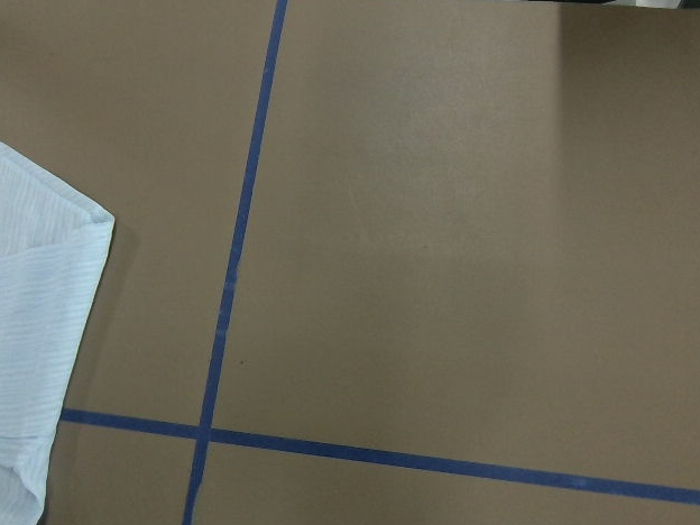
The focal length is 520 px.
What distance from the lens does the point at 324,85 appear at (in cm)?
46.2

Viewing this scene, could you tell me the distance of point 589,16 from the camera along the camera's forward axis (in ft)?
1.494

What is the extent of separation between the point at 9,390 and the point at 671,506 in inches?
19.97

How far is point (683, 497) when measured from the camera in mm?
364

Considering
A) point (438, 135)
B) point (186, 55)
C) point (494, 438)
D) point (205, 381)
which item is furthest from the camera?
point (186, 55)

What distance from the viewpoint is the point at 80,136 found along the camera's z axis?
471 millimetres

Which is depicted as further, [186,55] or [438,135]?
[186,55]

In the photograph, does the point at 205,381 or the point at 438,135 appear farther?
the point at 438,135

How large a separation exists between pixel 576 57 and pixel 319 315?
313 mm

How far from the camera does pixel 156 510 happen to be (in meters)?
0.392

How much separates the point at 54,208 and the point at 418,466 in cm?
37.7

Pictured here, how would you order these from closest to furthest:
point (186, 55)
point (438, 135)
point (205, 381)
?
point (205, 381) < point (438, 135) < point (186, 55)

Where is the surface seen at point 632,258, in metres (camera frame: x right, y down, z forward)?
(0.221, -0.003, 0.405)

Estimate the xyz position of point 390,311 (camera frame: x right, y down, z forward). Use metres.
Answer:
(0.033, 0.039, 0.412)

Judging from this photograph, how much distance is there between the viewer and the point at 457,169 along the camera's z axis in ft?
1.423

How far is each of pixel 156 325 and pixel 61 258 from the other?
0.107 meters

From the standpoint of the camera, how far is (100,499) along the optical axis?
0.397m

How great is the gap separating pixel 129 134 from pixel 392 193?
0.799 ft

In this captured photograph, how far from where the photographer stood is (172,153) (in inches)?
18.09

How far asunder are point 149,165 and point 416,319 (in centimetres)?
26.9

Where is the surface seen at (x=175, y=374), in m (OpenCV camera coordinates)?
(-0.139, 0.089, 0.415)

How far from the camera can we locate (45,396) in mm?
404

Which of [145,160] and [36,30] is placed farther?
[36,30]
